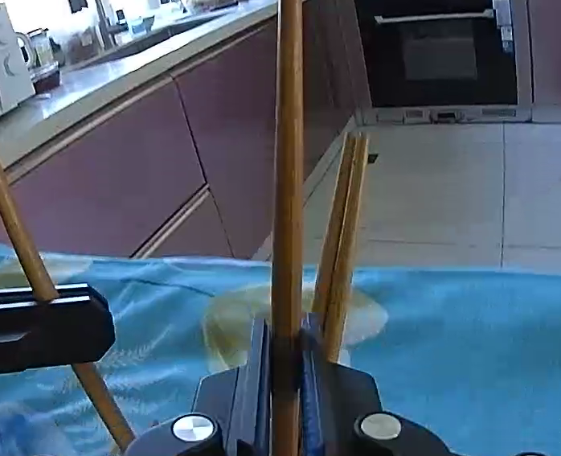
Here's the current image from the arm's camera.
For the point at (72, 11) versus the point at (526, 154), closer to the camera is the point at (72, 11).
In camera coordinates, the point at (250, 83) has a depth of 1.50 meters.
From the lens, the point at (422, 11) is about 2.05 meters away.
